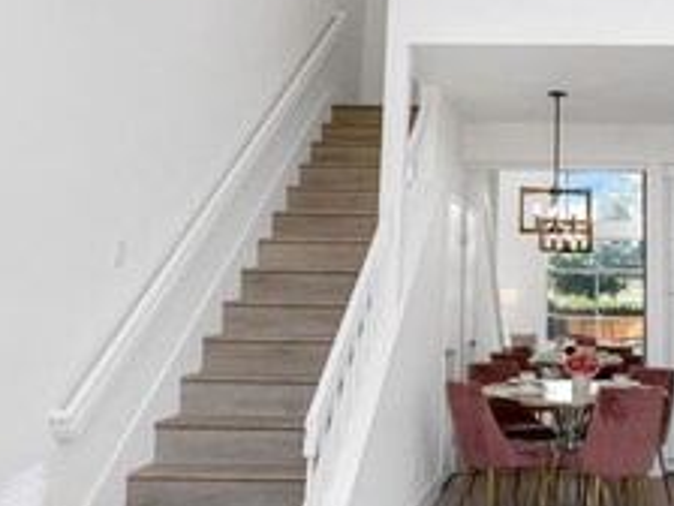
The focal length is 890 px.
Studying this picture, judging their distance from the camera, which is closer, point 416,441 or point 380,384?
point 380,384

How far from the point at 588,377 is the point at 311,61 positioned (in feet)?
9.74

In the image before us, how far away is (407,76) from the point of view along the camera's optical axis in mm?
4895

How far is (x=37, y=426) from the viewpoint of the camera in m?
3.89

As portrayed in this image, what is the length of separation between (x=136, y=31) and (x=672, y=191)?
4.44m

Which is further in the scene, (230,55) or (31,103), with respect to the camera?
(230,55)

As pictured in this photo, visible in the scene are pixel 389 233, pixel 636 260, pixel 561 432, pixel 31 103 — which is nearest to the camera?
pixel 31 103

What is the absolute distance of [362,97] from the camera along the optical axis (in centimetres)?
808

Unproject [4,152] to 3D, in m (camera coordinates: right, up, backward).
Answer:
(-1.16, 0.39, -3.65)

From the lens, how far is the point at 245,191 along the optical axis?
5636 mm

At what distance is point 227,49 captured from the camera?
5.36m

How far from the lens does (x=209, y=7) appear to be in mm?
5119

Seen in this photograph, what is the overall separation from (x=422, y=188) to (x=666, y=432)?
2.97 meters

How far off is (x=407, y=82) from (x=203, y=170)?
119 cm

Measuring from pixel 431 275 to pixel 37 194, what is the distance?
2671 millimetres

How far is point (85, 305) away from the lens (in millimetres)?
4172

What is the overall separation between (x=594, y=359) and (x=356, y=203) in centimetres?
188

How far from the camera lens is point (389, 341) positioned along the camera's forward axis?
4604mm

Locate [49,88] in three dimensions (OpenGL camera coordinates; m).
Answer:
(-1.08, 0.66, -3.88)

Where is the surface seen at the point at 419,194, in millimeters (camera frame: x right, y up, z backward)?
(497, 345, -5304)

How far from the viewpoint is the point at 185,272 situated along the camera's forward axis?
15.7ft

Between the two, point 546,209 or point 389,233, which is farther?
point 546,209

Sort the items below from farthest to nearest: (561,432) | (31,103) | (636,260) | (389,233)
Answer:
(636,260) → (561,432) → (389,233) → (31,103)
